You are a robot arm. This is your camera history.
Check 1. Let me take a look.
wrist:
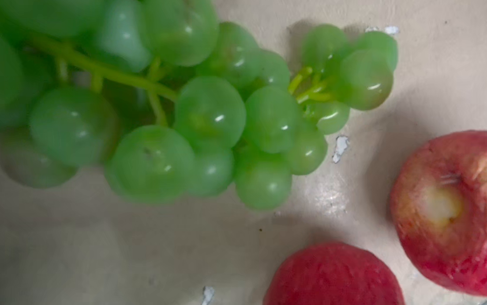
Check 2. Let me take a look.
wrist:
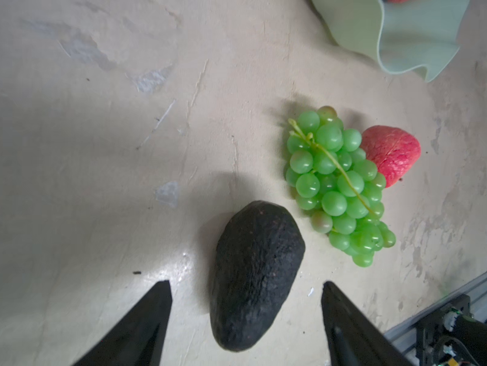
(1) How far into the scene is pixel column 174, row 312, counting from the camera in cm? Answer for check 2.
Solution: I'd estimate 14.7 centimetres.
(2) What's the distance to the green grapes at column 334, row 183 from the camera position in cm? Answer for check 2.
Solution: It's 16.3 centimetres away.
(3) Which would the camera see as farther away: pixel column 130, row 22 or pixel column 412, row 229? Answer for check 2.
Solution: Pixel column 412, row 229 is deeper.
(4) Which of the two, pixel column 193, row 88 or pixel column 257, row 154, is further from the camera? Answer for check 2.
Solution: Farther: pixel column 257, row 154
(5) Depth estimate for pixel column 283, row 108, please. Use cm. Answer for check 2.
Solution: Its depth is about 18.5 centimetres.
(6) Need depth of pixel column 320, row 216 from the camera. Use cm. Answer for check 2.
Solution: Around 17.8 centimetres.
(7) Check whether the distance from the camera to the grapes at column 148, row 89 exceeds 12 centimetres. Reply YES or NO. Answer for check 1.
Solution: NO
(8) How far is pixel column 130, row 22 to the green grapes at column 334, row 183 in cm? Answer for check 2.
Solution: Around 17.6 centimetres, point to point.
